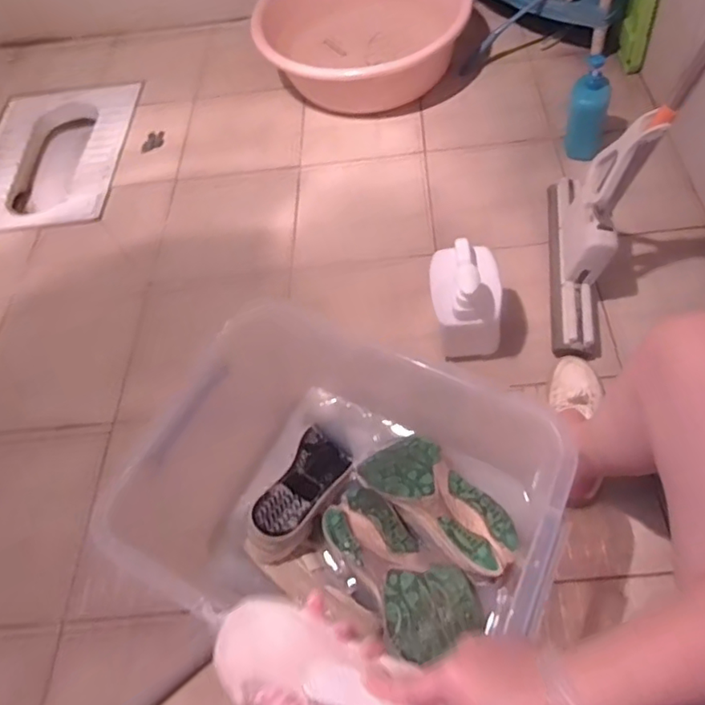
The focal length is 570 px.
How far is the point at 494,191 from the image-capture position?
1.205 m

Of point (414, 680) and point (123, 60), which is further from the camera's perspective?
point (123, 60)

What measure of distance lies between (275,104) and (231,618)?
127.9 centimetres

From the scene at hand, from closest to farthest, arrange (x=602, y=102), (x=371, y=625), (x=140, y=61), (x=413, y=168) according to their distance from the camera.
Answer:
1. (x=371, y=625)
2. (x=602, y=102)
3. (x=413, y=168)
4. (x=140, y=61)

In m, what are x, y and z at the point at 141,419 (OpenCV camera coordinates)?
(-0.362, 0.103, 1.093)

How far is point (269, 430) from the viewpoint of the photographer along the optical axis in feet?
3.295

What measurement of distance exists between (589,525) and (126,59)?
5.723 ft

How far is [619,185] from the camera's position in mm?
807

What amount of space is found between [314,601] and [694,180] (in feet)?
3.493

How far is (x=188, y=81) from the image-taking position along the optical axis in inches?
62.24

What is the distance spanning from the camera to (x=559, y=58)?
1307mm

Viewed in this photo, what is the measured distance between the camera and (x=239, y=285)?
1191 millimetres

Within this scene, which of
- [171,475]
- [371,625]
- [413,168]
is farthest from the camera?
[413,168]

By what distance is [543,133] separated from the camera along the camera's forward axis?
122.8 centimetres

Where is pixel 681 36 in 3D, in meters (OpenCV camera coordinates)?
(0.692, -0.663, 1.037)

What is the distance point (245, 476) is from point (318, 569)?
21.0 centimetres

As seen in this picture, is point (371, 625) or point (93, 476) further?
point (93, 476)

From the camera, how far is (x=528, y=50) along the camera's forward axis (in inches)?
52.74

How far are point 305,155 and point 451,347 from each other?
63.7 cm

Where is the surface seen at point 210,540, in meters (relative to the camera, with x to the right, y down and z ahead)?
(-0.201, 0.266, 0.935)

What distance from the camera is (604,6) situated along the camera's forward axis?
3.855 feet

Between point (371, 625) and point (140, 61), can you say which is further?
point (140, 61)

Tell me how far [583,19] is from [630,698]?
1.392m
